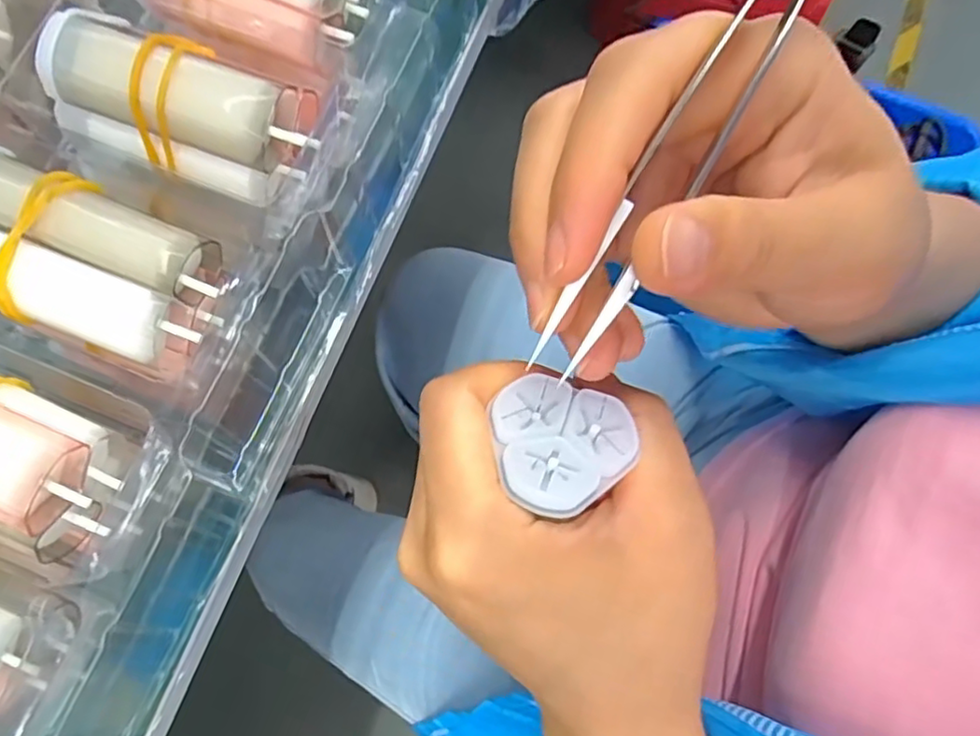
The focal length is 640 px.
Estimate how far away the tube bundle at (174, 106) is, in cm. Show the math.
Endpoints: (34, 53), (301, 153)
True size ≈ 7.6 cm
Size in the image = √((301 - 34)² + (153 - 53)²) = 285 px
Depth = focal length × true size / size in the image = 640 × 7.6 / 285 = 17.1 cm
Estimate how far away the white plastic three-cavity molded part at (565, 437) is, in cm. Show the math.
Endpoints: (562, 378), (562, 521)
True size ≈ 3.5 cm
Size in the image = 521 - 378 = 143 px
Depth = focal length × true size / size in the image = 640 × 3.5 / 143 = 15.7 cm
